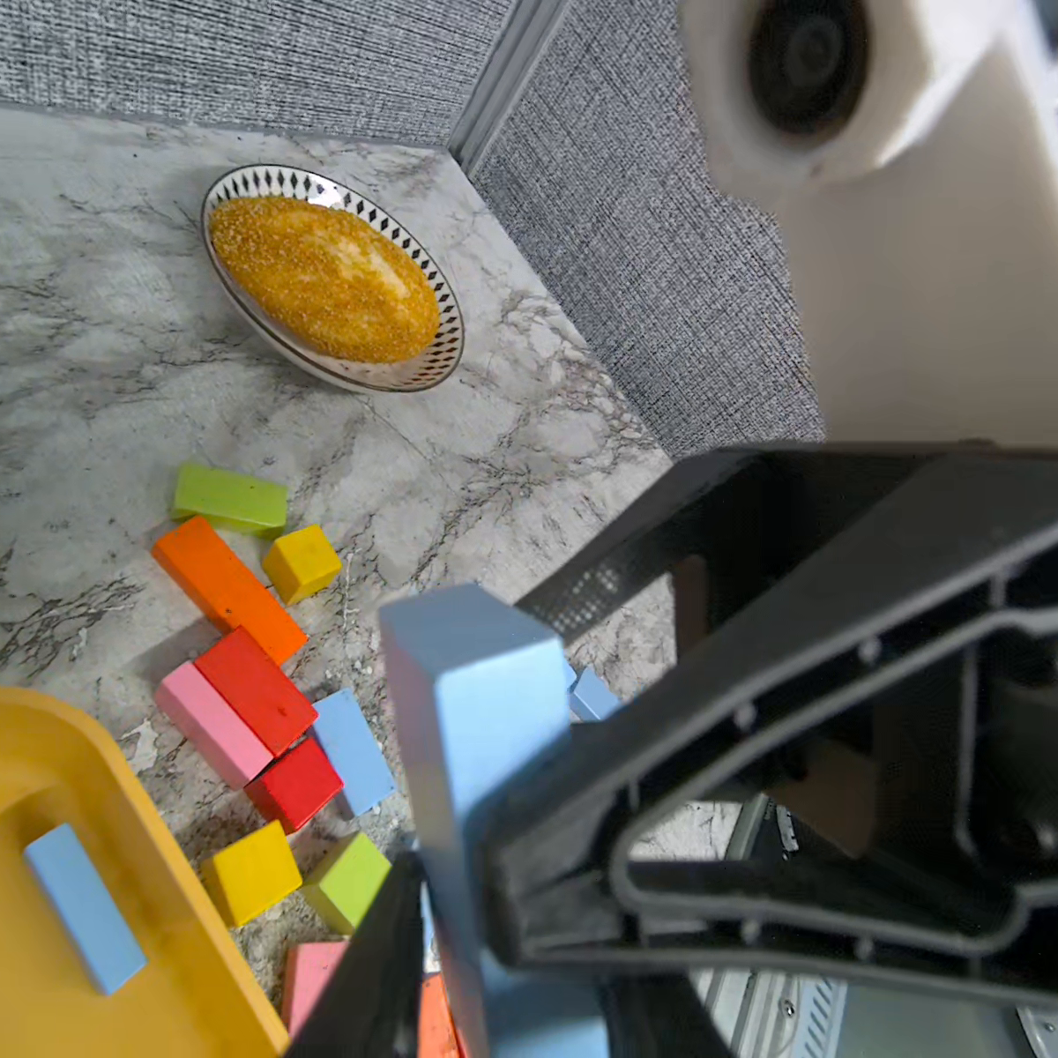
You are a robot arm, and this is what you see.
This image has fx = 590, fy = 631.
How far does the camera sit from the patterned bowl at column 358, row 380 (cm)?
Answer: 43
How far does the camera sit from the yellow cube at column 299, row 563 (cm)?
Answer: 33
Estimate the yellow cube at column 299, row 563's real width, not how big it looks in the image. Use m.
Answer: 0.04
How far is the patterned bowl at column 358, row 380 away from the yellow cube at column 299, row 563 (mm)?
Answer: 163
